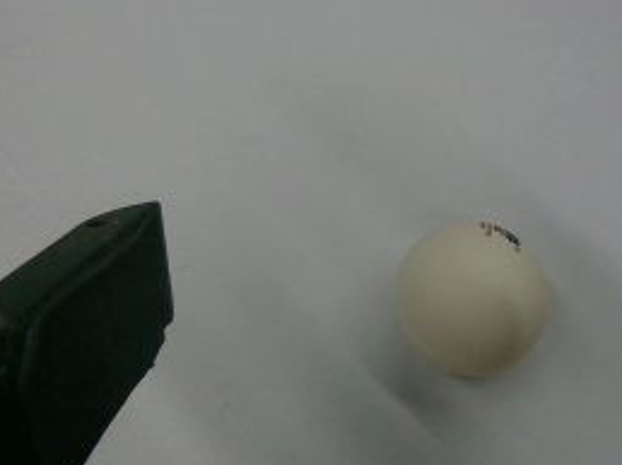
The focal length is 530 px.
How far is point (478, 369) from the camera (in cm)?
13.1
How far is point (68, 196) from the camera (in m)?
0.17
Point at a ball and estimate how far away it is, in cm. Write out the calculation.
Pixel: (473, 297)
Edges: (417, 243), (527, 354)
Apparent size = sqrt((527 - 417)^2 + (354 - 243)^2) = 156 px
Physical size ≈ 3.9 cm
Depth = focal length * physical size / apparent size = 530 * 3.9 / 156 = 13.2 cm
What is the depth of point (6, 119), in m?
0.18
